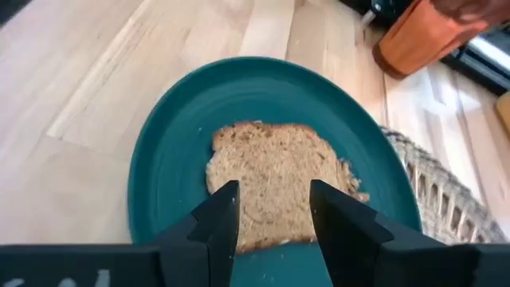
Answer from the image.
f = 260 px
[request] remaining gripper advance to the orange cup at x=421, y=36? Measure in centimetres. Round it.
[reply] 22 cm
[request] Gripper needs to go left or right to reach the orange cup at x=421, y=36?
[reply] Right
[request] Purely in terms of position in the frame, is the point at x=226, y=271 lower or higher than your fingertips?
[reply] Lower
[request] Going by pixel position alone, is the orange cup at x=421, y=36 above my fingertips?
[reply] Yes
